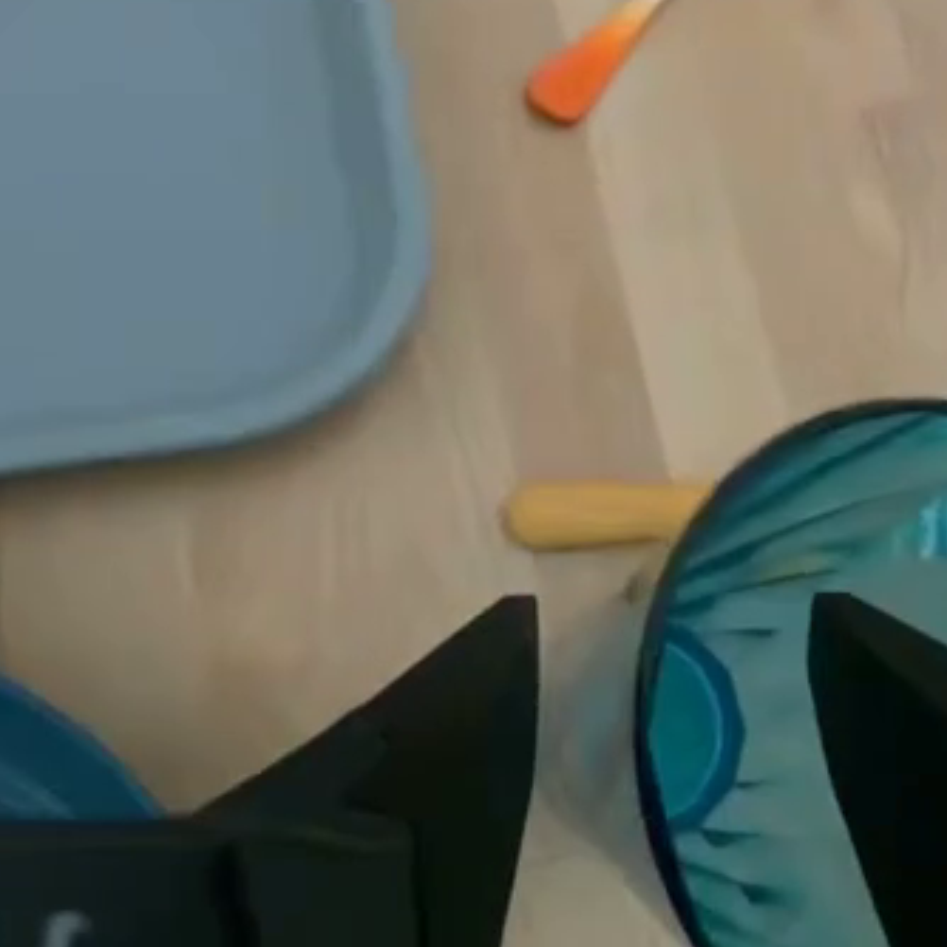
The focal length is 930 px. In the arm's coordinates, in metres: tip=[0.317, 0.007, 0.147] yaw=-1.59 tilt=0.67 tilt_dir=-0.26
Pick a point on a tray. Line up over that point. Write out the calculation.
Tray: pixel (52, 216)
Spot straight below the gripper: (515, 700)
Error right in the image ≈ -0.137 m
Error up in the image ≈ 0.132 m
Image right, in the arm's axes = (cos(yaw), sin(yaw)) = (cos(-1.59), sin(-1.59)) = (-0.019, -1.000)
Image up, in the arm's axes = (-sin(yaw), cos(yaw)) = (1.000, -0.019)
Move = error right × image right + error up × image up = -0.137 × (-0.019, -1.000) + 0.132 × (1.000, -0.019) = (0.135, 0.134) m
Goal = tip + move = (0.317, 0.007) + (0.135, 0.134) = (0.452, 0.141) m
Length of the move = √(0.135² + 0.134²) = 0.190 m
Lined up already (within 0.02 m)? 0.190 ≥ 0.02, so no
